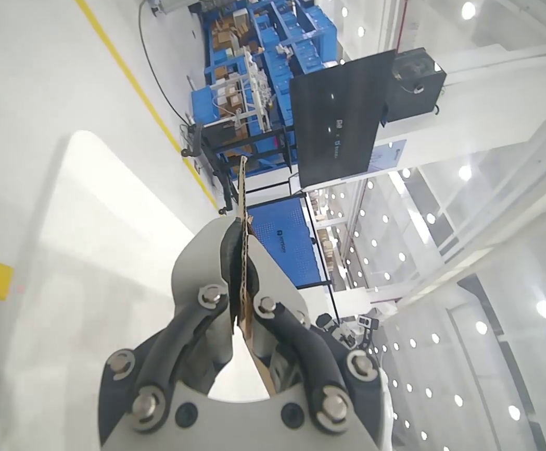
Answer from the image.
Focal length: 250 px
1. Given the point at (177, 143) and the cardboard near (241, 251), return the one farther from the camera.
point at (177, 143)
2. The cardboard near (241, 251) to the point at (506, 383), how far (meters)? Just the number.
5.97
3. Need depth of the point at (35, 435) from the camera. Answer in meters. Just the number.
0.12
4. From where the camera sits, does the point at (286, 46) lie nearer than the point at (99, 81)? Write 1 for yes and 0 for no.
0
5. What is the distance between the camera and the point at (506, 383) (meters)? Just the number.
3.96
